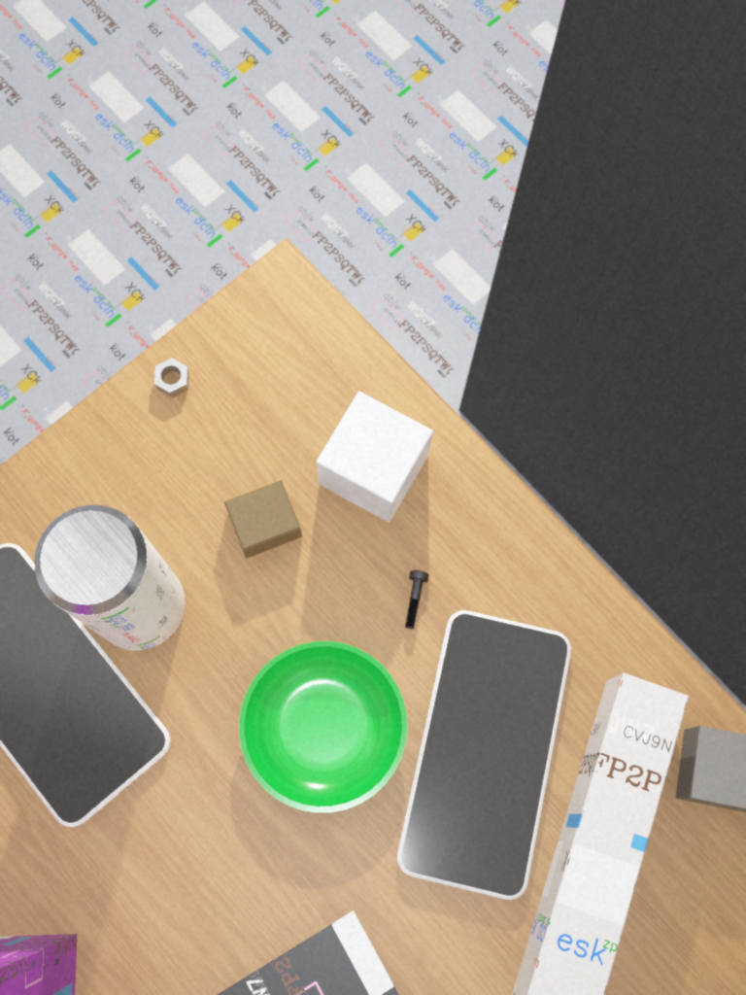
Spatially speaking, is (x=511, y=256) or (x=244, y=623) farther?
(x=511, y=256)

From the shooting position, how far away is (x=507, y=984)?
619 mm

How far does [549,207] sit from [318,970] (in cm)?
66.3

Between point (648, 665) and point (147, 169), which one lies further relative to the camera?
point (147, 169)

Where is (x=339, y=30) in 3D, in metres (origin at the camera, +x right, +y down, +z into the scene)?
(-0.051, -0.710, 1.755)

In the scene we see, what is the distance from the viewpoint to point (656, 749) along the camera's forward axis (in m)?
0.608

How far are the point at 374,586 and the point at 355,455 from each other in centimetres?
8.2

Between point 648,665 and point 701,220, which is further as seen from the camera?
point 701,220

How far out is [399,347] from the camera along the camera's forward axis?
1621 millimetres

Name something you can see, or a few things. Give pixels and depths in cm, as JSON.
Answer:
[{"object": "nut", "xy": [165, 370], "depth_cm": 70.1}, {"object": "bolt", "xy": [415, 596], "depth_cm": 66.4}]

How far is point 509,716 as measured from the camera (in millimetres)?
648

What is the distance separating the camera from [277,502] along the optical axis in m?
0.663

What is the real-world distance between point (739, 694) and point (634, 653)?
89.4 centimetres

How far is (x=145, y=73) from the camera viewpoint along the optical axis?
1.730 meters

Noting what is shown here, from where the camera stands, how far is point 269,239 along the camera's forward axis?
1.662 metres

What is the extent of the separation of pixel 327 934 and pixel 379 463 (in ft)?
0.837

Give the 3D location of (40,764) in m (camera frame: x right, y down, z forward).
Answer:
(-0.184, 0.147, 0.637)

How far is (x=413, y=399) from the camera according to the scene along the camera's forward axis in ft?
2.312
